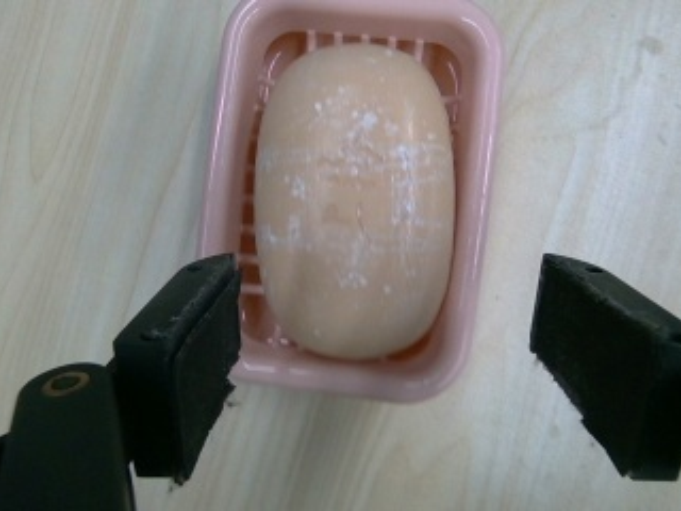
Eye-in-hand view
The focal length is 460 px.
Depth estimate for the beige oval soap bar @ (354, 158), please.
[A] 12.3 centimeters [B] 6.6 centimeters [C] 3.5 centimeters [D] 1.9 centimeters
[A]
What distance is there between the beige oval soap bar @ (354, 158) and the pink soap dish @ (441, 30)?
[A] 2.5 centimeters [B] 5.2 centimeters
[B]
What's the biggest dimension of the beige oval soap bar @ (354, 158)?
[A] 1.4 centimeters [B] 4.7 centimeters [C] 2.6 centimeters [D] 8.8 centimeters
[D]
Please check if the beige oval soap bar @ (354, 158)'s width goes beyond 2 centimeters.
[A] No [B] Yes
[B]
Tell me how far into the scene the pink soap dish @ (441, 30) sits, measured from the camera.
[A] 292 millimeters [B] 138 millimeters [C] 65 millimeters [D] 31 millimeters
[B]
